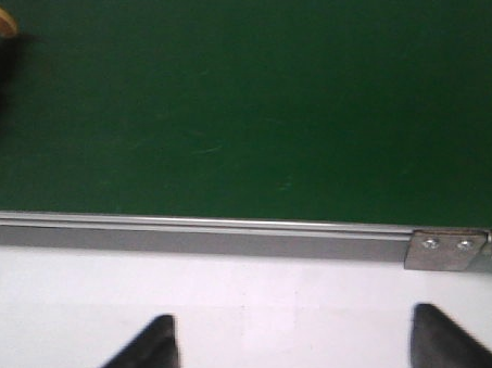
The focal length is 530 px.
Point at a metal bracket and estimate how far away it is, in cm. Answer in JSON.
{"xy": [434, 250], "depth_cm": 27.4}
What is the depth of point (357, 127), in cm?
27.4
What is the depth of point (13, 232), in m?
0.351
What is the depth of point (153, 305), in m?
0.325
